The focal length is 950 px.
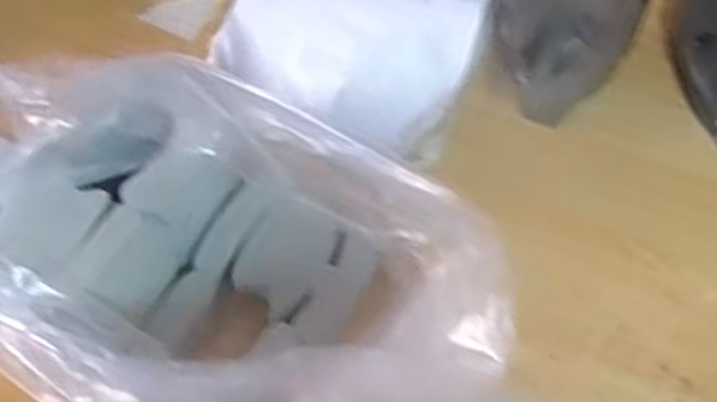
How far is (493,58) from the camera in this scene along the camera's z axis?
0.725 metres

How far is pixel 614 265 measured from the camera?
654mm

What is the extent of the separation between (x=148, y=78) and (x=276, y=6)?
19.7 cm

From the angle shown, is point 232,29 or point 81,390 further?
point 232,29

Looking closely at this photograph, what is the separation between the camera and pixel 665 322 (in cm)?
63.9

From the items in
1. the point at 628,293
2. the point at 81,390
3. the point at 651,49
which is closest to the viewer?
the point at 81,390

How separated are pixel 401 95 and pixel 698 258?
0.782ft

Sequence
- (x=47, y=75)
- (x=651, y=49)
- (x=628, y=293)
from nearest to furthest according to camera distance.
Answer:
(x=47, y=75) → (x=628, y=293) → (x=651, y=49)

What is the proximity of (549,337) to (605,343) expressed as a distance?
0.038 m

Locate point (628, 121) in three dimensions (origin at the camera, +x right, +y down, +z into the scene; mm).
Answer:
(198, -58, 704)

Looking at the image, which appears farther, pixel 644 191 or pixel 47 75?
pixel 644 191

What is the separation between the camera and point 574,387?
611 mm

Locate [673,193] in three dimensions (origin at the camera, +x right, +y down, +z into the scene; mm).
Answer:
(223, -5, 681)

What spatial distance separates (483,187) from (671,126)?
0.151 m

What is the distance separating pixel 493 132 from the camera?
27.43 inches

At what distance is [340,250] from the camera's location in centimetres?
63.1

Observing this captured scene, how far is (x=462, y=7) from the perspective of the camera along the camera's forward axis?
74.7 centimetres

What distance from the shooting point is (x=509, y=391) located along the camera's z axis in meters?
0.605

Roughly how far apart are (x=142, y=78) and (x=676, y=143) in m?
0.383

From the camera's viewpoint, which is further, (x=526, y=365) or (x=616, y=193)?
(x=616, y=193)

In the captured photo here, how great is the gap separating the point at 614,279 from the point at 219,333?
0.267 m

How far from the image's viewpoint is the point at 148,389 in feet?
1.654

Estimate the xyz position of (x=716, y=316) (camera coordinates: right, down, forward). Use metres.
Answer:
(0.238, 0.077, 0.643)
